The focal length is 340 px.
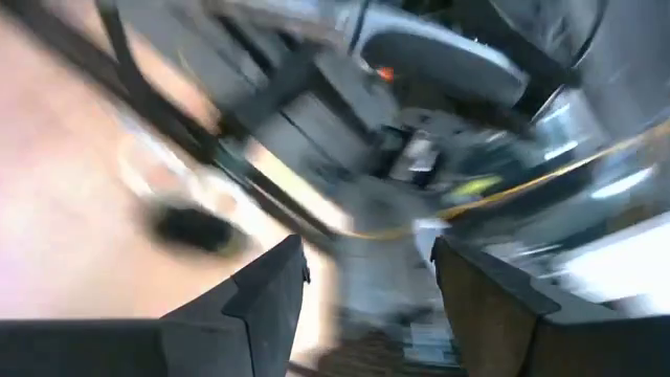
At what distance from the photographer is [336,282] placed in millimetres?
762

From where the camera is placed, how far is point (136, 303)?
413 mm

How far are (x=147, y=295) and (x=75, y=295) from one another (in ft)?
0.25

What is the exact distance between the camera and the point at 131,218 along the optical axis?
0.47m

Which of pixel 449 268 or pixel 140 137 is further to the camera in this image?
pixel 140 137

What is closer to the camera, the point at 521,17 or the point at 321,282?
the point at 521,17

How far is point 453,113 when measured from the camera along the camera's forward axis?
0.21 metres

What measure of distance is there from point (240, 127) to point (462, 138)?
0.46 metres

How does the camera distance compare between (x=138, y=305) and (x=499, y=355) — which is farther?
(x=138, y=305)

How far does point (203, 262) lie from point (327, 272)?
30.4 centimetres

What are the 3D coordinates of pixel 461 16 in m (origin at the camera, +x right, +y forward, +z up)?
(0.066, 0.186, 0.095)

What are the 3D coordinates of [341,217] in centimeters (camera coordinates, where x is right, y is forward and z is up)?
(0.2, 93.0, -7.8)

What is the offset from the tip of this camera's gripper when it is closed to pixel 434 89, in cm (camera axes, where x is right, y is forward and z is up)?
(4.7, 9.7, 7.9)

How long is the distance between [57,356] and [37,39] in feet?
2.19

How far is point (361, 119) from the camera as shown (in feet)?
3.21

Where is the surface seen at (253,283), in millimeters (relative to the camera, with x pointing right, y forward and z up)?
(-18, 70, -20)

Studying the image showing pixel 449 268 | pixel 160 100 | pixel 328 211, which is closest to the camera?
pixel 449 268

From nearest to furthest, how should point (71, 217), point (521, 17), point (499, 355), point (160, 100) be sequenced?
1. point (499, 355)
2. point (521, 17)
3. point (71, 217)
4. point (160, 100)

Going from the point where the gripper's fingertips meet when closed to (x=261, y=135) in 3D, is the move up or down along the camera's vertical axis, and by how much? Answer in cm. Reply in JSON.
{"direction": "up", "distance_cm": 11.2}

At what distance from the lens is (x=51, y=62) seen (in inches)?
19.68

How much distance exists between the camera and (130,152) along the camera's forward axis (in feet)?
1.71

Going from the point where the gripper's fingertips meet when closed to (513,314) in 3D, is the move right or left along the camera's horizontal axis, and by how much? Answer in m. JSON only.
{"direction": "right", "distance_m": 0.023}

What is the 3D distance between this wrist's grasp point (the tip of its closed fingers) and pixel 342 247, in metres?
0.74

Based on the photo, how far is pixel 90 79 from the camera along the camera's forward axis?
53.5 cm

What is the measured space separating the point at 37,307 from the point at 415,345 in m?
0.42

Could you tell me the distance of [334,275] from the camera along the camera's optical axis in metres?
0.77

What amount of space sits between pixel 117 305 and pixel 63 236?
102mm
